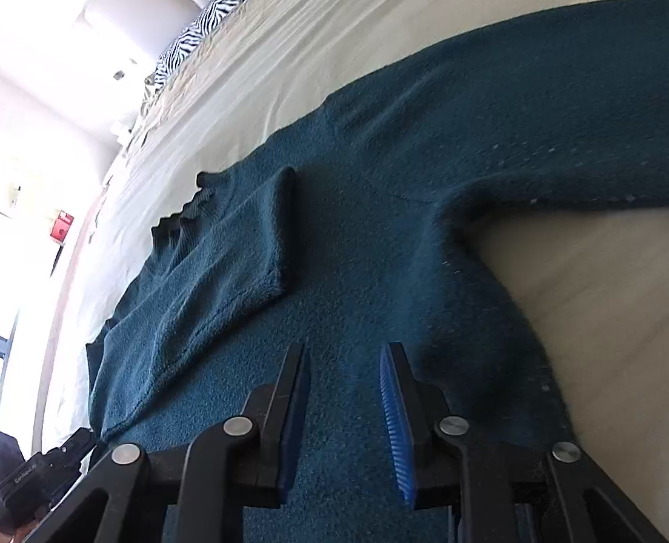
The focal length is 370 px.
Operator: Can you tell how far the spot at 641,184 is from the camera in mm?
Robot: about 102 millimetres
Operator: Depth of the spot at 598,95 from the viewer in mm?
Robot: about 123 millimetres
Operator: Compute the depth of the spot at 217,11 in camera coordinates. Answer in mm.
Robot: about 1126 millimetres
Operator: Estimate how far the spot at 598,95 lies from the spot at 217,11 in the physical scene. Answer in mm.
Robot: about 1466 millimetres
